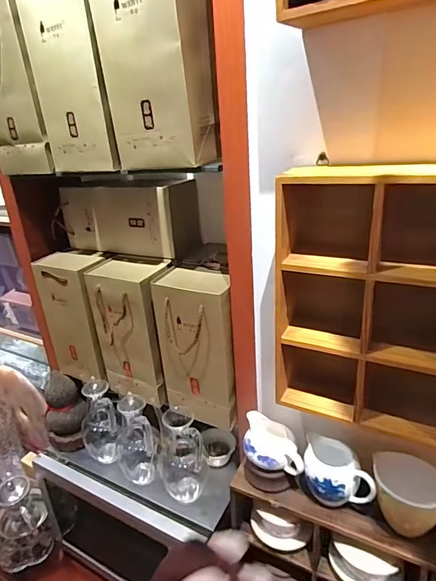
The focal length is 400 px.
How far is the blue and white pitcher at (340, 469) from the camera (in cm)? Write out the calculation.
Edge pixels: (334, 438), (334, 507)
Physical size ≈ 9.6 cm
Size in pixels = 507 - 438 = 69 px
Distance from the camera = focal length * physical size / size in pixels = 400 * 9.6 / 69 = 55.7 cm
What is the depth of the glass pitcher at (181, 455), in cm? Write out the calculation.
Edge pixels: (181, 407), (181, 503)
Physical size ≈ 17.3 cm
Size in pixels = 503 - 407 = 96 px
Distance from the camera = focal length * physical size / size in pixels = 400 * 17.3 / 96 = 72.1 cm
